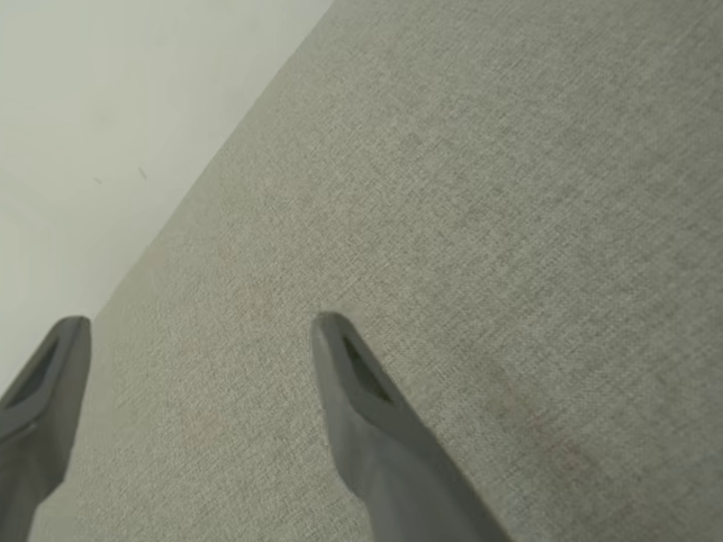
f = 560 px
<question>How far is pixel <32, 106> located from pixel <584, 307> (centimeters)?</question>
<answer>56.1 cm</answer>
<question>What depth would a depth sensor at the camera report for pixel <32, 106> (centimeters)?</question>
<answer>Roughly 52.2 cm from the viewpoint.</answer>
<question>Tell which is farther away: pixel <18, 416> or pixel <584, 307>.</question>
<answer>I'd go with pixel <584, 307>.</answer>
<question>how far away is pixel <18, 416> from pixel <635, 339>
Give it in centimeters.</question>
<answer>roughly 14.1 cm</answer>
